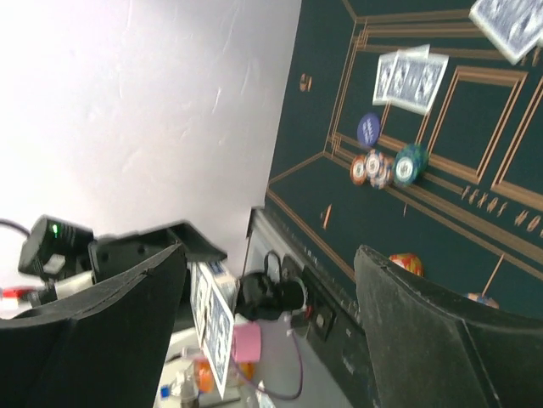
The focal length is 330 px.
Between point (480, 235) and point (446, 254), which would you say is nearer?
point (480, 235)

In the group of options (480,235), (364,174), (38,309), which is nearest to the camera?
(38,309)

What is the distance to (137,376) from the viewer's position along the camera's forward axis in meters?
0.10

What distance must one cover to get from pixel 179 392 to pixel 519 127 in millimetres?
948

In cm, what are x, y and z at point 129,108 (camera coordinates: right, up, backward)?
(-29.3, 20.3, -68.0)

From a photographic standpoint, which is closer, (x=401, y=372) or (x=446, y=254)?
(x=401, y=372)

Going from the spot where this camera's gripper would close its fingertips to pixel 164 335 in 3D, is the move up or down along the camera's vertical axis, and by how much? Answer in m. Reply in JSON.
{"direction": "down", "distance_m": 0.026}

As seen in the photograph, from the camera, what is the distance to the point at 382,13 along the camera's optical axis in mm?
475

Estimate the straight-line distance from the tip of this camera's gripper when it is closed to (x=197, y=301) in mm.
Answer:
204

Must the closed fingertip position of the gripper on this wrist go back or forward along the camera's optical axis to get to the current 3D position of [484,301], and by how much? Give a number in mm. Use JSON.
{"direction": "forward", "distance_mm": 185}

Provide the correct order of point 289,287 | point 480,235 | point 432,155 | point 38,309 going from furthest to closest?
point 289,287 > point 432,155 > point 480,235 > point 38,309

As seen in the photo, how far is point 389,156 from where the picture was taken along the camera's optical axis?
464 millimetres

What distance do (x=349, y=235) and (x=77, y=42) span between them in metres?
0.59

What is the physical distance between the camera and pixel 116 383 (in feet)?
0.28

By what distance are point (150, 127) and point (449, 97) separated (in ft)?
1.88

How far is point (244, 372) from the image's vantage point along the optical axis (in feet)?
3.00

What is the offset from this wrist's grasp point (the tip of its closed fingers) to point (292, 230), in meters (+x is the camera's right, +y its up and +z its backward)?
(0.045, -0.030, -0.570)

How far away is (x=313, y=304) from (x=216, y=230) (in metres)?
0.36

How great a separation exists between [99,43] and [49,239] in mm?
438

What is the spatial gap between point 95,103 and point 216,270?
0.53 m

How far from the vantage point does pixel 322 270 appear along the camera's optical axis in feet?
2.02

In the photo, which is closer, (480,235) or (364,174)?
(480,235)

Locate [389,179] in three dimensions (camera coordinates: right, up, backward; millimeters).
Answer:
(160, 37, -451)

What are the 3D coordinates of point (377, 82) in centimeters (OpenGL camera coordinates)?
(15.4, 18.2, -48.6)

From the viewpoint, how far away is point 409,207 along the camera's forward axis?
434 mm

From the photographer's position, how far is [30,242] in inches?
14.26

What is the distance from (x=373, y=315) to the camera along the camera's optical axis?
0.12 meters
